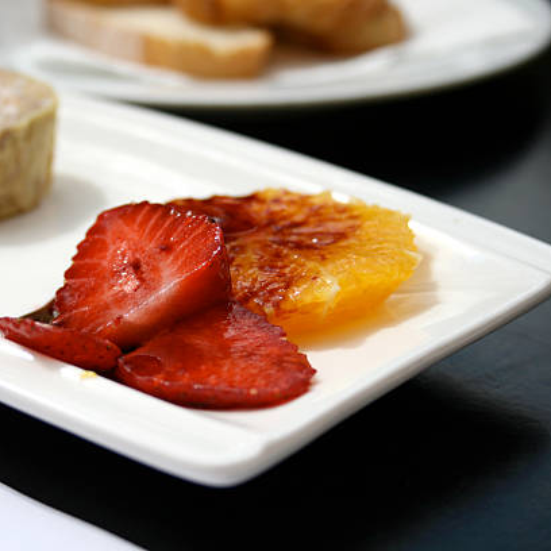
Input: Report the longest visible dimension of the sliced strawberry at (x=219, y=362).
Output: about 1.5 inches
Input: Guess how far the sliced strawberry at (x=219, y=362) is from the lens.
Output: about 12.5 inches
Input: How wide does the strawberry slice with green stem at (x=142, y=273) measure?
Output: about 1.1 inches
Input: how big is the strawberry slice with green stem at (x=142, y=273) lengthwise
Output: about 1.6 inches
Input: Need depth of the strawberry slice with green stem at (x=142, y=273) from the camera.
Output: about 13.1 inches
